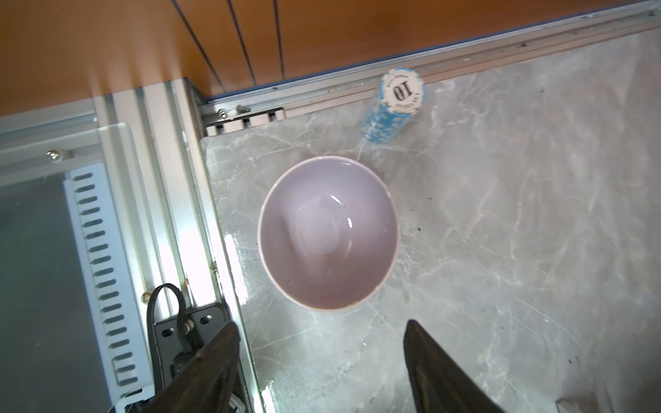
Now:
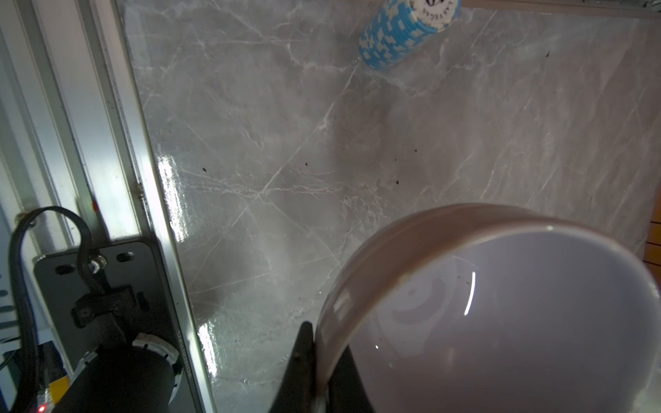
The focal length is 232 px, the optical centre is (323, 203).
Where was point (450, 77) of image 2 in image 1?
[447, 132]
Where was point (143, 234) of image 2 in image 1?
[217, 300]
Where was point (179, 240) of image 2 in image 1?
[242, 302]
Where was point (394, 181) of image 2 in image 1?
[415, 229]
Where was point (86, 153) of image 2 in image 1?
[182, 245]
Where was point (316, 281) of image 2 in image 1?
[358, 332]
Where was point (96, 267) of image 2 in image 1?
[187, 329]
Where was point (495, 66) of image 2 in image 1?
[489, 113]
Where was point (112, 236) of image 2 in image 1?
[197, 305]
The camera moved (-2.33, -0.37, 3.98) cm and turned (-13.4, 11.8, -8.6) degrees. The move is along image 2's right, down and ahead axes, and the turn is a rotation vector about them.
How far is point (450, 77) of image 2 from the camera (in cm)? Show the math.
Match in image 1: (447, 132)
Lens distortion: small, but non-square pixels can throw off triangulation
Depth by eye ≈ 22.7 cm
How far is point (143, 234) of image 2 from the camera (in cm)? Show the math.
Match in image 1: (217, 300)
Lens distortion: small
With the camera's turn undone = (217, 300) rotated by (13.4, -11.8, 8.6) degrees = (151, 228)
Disparity in x = 151 - 143 = 8 px, too small to triangulate
Depth by eye ≈ 17.3 cm
